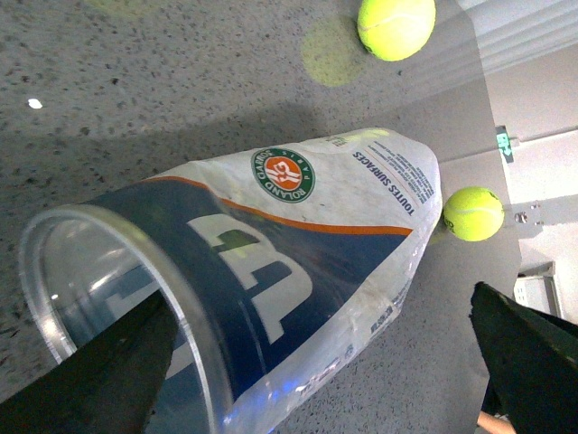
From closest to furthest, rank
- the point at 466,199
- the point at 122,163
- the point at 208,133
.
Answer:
the point at 122,163 → the point at 208,133 → the point at 466,199

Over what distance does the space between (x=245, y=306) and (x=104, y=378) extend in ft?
0.102

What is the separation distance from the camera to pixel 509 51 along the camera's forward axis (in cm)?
115.3

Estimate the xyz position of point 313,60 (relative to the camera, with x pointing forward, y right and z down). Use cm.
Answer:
(26.6, 1.9, -12.0)

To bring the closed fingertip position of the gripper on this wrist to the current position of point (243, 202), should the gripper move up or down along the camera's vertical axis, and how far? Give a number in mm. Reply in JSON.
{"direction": "up", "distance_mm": 28}

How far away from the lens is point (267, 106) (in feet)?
0.699

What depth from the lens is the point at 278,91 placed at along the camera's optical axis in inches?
8.84

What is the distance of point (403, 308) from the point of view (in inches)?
12.60

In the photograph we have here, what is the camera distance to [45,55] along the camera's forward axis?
0.399ft

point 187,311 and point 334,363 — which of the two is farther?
point 334,363

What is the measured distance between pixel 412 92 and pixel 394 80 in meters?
0.058

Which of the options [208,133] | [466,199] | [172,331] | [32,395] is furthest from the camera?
[466,199]

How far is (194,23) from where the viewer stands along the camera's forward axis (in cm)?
17.8

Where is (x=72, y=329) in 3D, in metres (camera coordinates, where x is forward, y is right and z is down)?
(0.113, -0.068, 0.034)

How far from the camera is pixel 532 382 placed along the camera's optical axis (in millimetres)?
79

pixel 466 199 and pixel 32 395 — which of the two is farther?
pixel 466 199

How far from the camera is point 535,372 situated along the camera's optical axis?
7.8 centimetres

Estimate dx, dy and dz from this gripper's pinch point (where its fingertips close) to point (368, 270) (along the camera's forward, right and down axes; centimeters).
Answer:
(4.0, 2.2, -0.2)

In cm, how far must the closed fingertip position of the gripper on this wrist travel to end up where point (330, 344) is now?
1.4

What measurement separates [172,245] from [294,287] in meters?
0.037

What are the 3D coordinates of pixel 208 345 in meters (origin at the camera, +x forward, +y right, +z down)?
(0.071, -0.016, 0.025)

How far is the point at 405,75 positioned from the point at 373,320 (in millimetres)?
385

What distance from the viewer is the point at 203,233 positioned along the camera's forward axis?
0.091 m

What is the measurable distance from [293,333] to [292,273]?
0.063ft

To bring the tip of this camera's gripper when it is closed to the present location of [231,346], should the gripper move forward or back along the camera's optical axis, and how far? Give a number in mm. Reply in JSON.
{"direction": "back", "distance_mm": 26}

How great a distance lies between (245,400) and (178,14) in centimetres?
17.2
